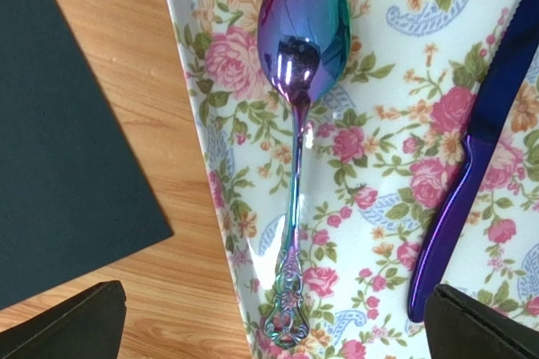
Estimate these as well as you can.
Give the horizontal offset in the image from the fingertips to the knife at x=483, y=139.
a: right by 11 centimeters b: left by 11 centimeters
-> a
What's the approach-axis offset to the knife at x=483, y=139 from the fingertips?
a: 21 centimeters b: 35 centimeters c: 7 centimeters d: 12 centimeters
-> d
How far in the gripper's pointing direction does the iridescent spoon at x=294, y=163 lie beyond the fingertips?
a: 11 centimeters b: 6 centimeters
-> a
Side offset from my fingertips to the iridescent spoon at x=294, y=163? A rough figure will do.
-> right by 1 centimeter
